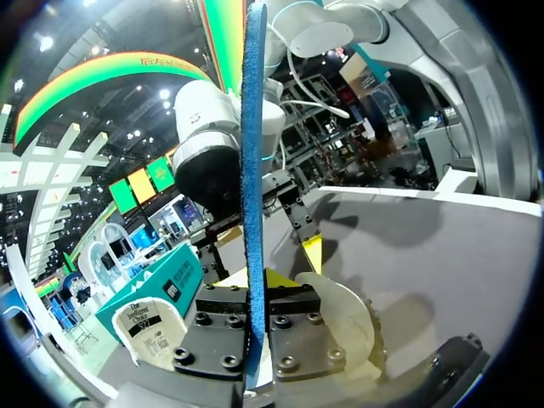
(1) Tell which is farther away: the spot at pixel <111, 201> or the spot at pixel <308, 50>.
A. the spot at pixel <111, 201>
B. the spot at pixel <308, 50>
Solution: A. the spot at pixel <111, 201>
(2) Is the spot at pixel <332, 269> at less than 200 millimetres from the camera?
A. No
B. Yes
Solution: A. No
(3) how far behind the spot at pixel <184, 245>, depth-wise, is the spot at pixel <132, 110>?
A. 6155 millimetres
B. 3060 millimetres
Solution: B. 3060 millimetres
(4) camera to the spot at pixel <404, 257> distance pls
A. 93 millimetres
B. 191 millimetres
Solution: B. 191 millimetres
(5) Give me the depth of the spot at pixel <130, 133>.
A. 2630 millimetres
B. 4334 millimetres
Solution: B. 4334 millimetres
